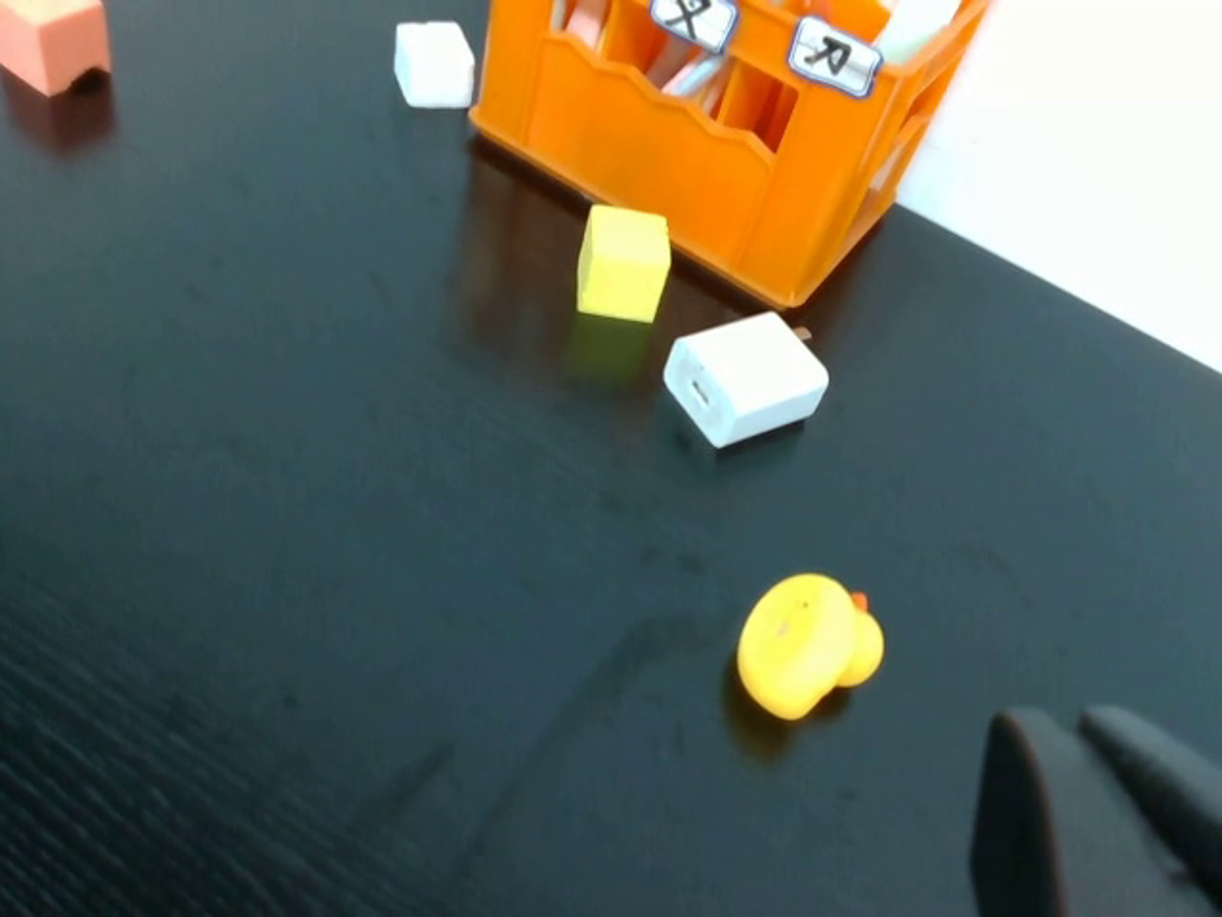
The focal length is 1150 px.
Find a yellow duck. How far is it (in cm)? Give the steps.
Pixel: (806, 644)
Edge pixels: (773, 588), (832, 689)
Size in pixels = √((832 − 773)² + (689 − 588)²) = 117 px
True size ≈ 4.1 cm
Depth = focal length × true size / size in pixels = 1150 × 4.1 / 117 = 40.3 cm
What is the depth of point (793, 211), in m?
0.506
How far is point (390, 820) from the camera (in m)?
0.351
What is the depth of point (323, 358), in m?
0.463
